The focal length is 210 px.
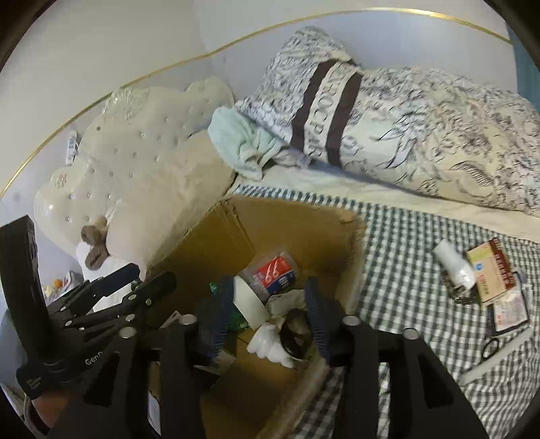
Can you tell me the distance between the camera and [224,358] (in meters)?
0.253

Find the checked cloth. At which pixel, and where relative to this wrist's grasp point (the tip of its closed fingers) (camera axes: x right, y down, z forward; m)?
(404,269), offset (0.229, 0.037, 0.168)

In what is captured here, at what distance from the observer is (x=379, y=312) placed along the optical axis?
0.262 m

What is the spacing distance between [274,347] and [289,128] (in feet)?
1.555

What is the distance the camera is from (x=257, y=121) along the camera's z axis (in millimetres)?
562

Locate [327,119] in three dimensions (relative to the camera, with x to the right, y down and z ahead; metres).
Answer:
(0.132, -0.245, 0.417)

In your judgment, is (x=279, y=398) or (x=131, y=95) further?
(x=131, y=95)

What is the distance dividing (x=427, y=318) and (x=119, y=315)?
1.208 feet

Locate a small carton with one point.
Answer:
[491,269]

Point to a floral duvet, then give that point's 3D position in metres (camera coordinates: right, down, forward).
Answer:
(438, 135), at (0.370, -0.201, 0.311)

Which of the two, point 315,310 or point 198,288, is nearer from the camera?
point 315,310

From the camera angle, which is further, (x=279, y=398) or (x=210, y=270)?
(x=210, y=270)

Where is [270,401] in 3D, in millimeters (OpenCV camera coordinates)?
(1, 235, 209)

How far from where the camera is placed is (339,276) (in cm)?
31.8

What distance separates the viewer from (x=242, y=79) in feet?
4.149

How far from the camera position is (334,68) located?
41.6 cm

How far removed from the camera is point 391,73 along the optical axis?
486 millimetres

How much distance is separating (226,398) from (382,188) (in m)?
0.540

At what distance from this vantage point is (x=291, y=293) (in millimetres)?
286

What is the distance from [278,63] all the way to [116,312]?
33.61 inches

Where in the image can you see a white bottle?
(452, 263)

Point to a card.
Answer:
(509,308)
